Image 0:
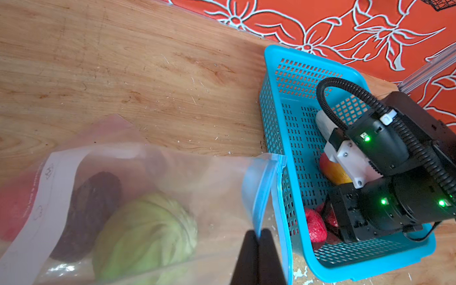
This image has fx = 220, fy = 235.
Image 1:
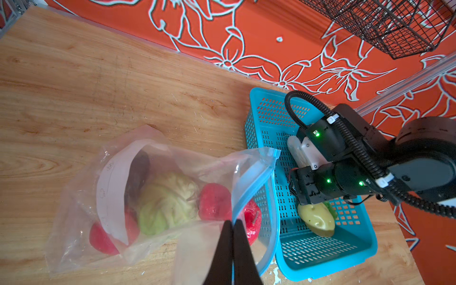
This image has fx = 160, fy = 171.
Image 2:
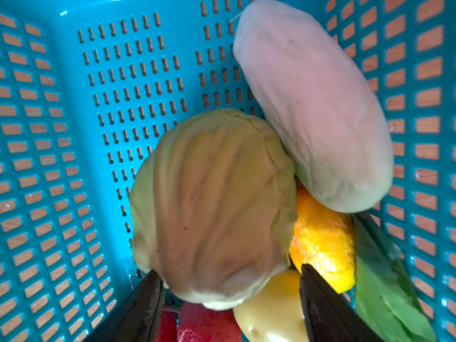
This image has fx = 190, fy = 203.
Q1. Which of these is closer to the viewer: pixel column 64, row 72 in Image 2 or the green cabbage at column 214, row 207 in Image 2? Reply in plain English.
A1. It's the green cabbage at column 214, row 207 in Image 2.

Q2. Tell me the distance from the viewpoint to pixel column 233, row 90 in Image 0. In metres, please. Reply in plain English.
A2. It's 0.461 m away.

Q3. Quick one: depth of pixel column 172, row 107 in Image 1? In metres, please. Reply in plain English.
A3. About 0.396 m.

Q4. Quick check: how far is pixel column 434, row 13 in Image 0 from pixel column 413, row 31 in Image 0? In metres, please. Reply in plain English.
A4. Best guess: 0.062 m.

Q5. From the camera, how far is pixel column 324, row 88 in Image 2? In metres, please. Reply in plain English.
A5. 0.086 m from the camera.

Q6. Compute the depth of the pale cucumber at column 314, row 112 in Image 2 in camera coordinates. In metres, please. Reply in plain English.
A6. About 0.087 m from the camera.

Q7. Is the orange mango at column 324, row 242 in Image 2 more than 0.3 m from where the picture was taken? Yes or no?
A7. no

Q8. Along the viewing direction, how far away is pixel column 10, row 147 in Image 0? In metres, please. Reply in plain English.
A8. Maybe 0.309 m.

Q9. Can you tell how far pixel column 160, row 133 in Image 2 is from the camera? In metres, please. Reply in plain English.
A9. The camera is 0.161 m from pixel column 160, row 133 in Image 2.

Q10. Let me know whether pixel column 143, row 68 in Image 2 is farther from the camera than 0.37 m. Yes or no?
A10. no

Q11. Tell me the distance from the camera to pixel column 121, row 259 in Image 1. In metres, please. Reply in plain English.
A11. Depth: 0.250 m.

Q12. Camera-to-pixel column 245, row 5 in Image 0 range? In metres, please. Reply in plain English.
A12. 0.523 m from the camera.

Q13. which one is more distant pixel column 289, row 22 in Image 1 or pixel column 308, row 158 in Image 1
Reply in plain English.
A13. Pixel column 289, row 22 in Image 1, it's more distant.

